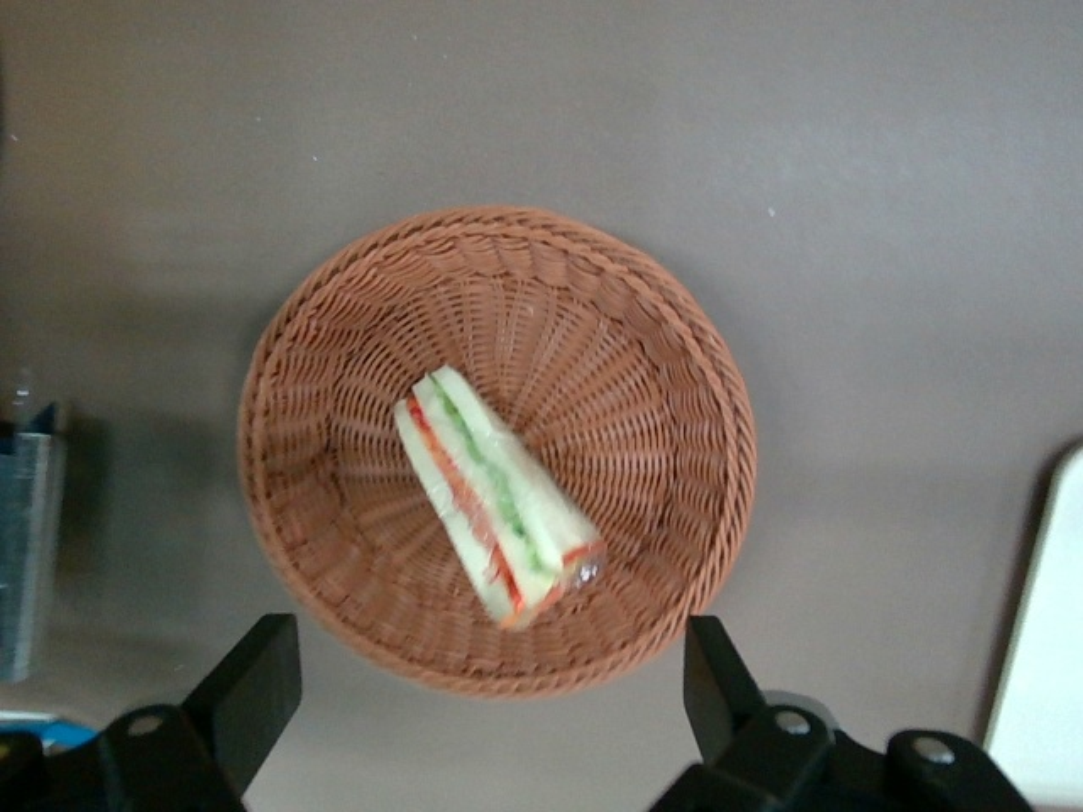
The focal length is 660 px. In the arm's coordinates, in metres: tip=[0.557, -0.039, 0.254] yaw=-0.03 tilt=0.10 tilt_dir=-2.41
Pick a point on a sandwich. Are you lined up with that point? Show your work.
Sandwich: pixel (498, 494)
Where the gripper would land: (551, 409)
Gap right in the picture ≈ -0.023 m
Gap up in the picture ≈ -0.028 m
Picture right, in the arm's axes = (cos(yaw), sin(yaw)) = (cos(-0.03), sin(-0.03)) = (1.000, -0.030)
Picture up, in the arm's axes = (-sin(yaw), cos(yaw)) = (0.030, 1.000)
Move = gap right × picture right + gap up × picture up = -0.023 × (1.000, -0.030) + (-0.028) × (0.030, 1.000) = (-0.024, -0.027) m
Target = tip + move = (0.557, -0.039) + (-0.024, -0.027) = (0.533, -0.066) m
Distance to move = √((-0.024)² + (-0.027)²) = 0.036 m
Lined up (within 0.02 m)? 0.036 ≥ 0.02, so no
